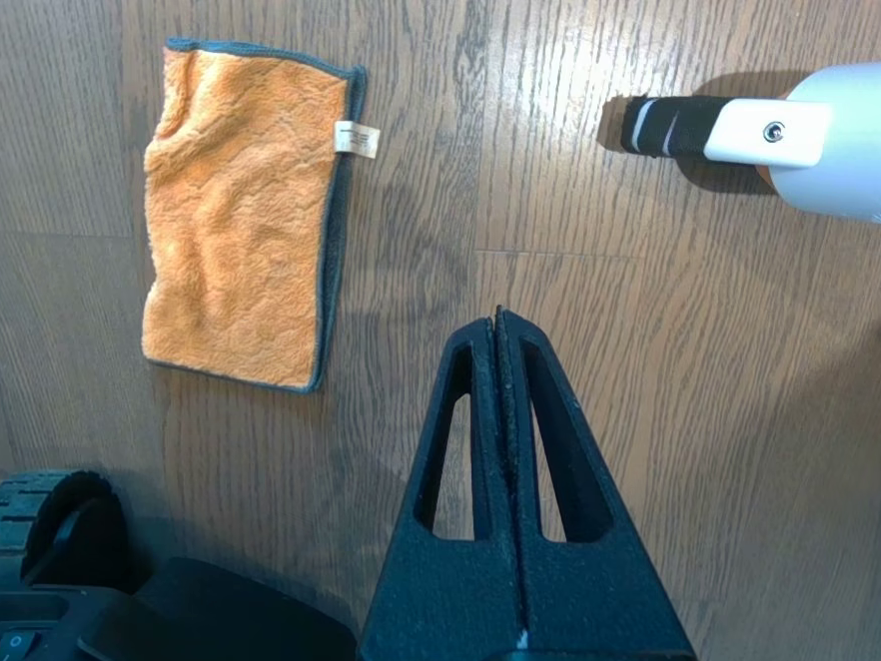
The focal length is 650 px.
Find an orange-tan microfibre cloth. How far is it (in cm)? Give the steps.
Position in the image: (247, 171)
Opposite edges: (220, 374), (265, 47)
Size in the image = sqrt((265 - 220)**2 + (374 - 47)**2) = 330 px
Real size ~ 23.6 cm
Distance = focal length * real size / size in the image = 650 * 23.6 / 330 = 46.5 cm
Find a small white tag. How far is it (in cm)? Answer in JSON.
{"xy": [354, 136], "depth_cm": 43.4}
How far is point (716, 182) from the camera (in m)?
0.452
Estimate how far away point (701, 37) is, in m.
0.420
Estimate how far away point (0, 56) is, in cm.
43.2
